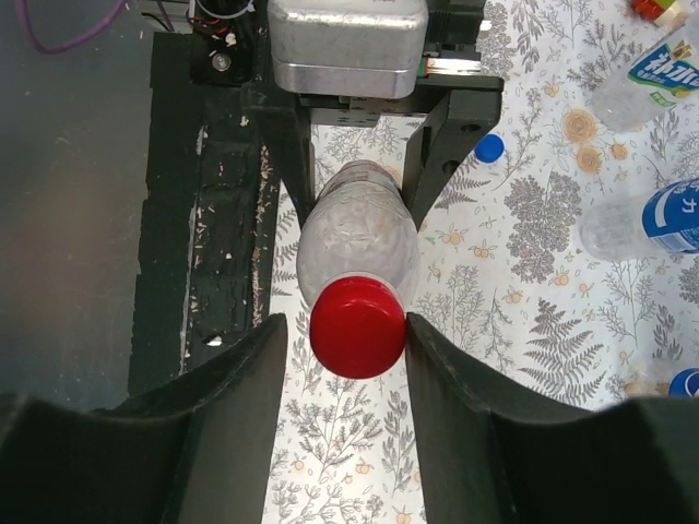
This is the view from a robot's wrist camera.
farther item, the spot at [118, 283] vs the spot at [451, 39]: the spot at [118, 283]
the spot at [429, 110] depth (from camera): 20.5 cm
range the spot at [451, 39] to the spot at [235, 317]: 39.3 cm
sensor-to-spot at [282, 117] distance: 17.4 cm
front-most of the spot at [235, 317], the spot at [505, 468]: the spot at [505, 468]
